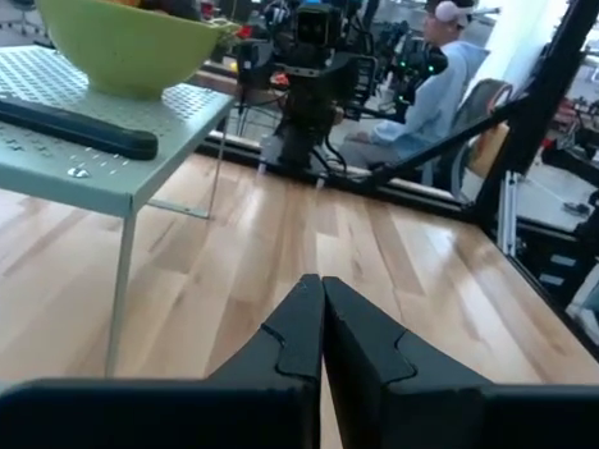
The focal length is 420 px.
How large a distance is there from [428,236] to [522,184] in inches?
10.15

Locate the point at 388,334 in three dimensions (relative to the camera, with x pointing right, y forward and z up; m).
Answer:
(0.015, 0.073, -0.019)

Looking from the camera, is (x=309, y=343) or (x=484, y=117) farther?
(x=484, y=117)

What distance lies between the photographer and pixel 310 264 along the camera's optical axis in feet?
1.56

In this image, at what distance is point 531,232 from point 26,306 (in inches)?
33.95

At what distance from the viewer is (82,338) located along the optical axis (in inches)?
11.53

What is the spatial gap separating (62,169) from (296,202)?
46.4 centimetres

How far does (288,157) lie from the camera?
2.411 ft

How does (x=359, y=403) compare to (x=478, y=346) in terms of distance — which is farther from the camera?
(x=478, y=346)

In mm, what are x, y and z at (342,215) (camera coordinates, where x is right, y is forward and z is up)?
(65, 639, 14)

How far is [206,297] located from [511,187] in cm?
63.6

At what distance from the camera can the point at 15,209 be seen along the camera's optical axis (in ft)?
1.37

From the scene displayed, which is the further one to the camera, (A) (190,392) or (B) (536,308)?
(B) (536,308)

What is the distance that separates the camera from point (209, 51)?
363mm

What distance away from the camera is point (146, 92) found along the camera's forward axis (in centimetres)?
34.8

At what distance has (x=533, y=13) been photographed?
10.606 feet

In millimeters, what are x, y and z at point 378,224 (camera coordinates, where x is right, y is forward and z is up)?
(120, 644, 0)

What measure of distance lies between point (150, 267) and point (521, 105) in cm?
67.3

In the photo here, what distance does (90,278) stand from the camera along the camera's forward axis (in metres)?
0.35

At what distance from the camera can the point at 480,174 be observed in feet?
2.68

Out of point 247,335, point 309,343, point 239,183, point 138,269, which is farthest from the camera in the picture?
point 239,183

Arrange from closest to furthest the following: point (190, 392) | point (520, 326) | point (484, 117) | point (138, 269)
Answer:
point (190, 392) → point (138, 269) → point (520, 326) → point (484, 117)

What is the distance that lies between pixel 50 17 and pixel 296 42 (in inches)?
12.76
